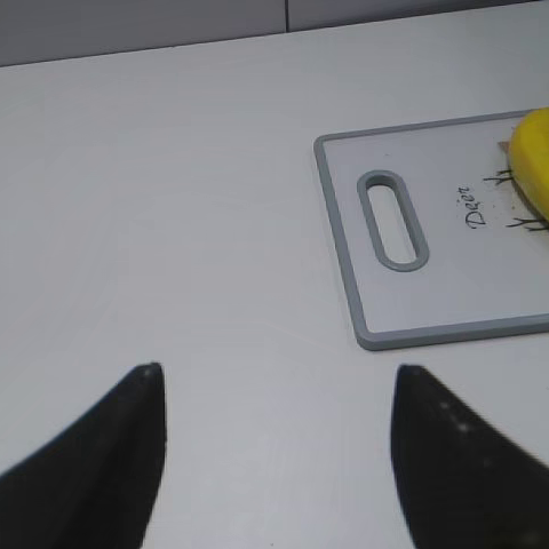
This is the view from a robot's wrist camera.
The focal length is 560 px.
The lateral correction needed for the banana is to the right.
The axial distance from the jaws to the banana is 32 cm.
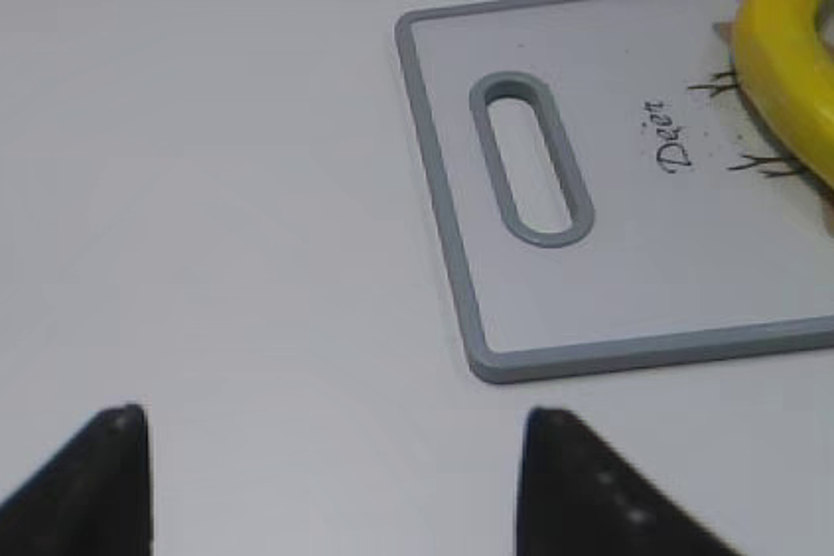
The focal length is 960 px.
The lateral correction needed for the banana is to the right.
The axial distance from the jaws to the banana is 31 cm.
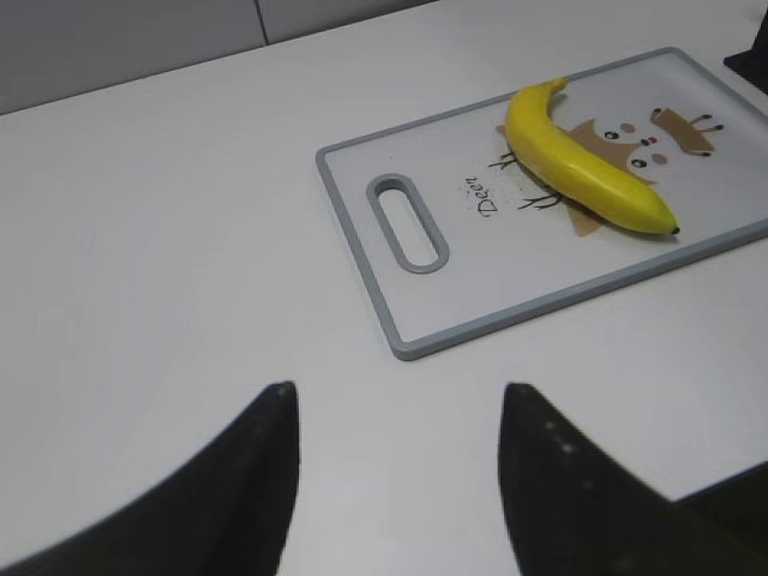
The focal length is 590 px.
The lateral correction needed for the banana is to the right.
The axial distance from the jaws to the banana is 33 cm.
